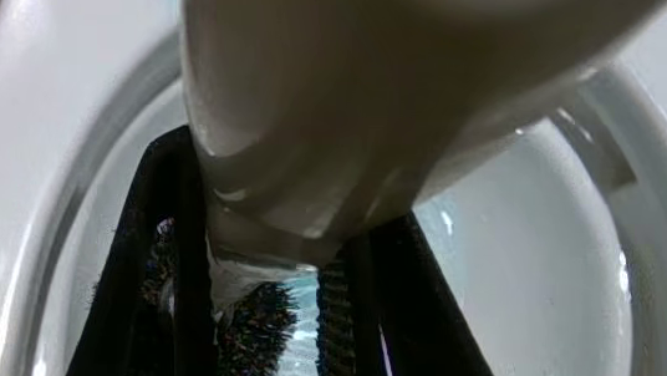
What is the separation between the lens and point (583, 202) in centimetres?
44.0

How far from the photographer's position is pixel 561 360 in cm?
43.8

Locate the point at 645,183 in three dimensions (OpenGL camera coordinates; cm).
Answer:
(14.1, 0.2, -40.5)

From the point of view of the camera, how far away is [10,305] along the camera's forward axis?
29.9 cm

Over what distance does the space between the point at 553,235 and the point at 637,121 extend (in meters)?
0.085

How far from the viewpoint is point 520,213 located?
46.4cm

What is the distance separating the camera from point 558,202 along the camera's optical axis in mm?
449

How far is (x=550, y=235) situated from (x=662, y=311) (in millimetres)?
70

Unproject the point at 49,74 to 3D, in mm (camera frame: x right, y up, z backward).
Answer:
(-120, 48, -323)

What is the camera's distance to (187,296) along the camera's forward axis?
3.66 inches

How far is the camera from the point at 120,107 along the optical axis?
0.340 meters

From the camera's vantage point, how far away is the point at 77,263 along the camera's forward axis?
36.2cm

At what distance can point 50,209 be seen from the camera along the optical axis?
31.3 cm

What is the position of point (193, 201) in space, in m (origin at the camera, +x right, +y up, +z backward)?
(-0.019, -0.002, -0.104)

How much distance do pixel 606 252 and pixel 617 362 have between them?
0.055m
